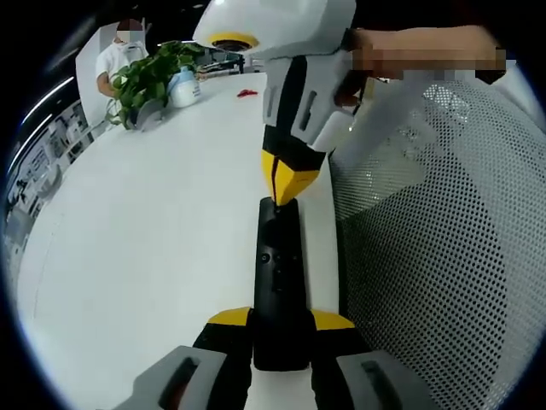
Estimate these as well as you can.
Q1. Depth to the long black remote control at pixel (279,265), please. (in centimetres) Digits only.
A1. 13

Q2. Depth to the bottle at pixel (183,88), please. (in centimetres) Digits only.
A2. 40

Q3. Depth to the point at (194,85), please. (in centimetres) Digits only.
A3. 42

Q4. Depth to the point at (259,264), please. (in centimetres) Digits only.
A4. 14

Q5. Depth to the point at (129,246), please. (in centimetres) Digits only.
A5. 15

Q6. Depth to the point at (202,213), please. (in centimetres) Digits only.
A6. 18

